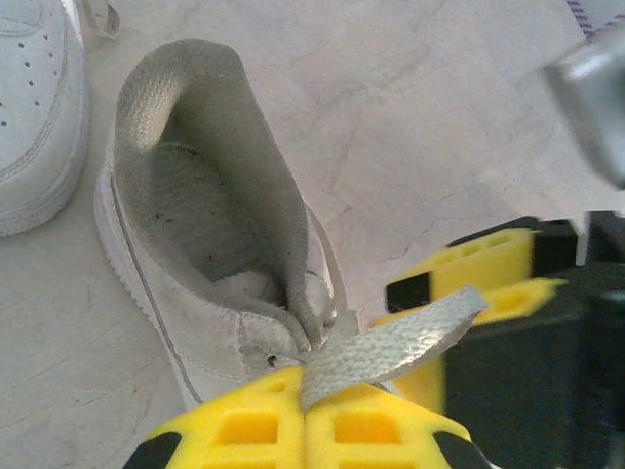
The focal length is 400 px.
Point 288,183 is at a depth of 16.6 cm.
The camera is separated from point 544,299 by 11.1 cm.
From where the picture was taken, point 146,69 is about 12.5 cm away.
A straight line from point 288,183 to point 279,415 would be 11.0 cm long.
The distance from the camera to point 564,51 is 49.9 cm.
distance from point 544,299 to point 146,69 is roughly 13.6 cm
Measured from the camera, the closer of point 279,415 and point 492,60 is point 279,415.
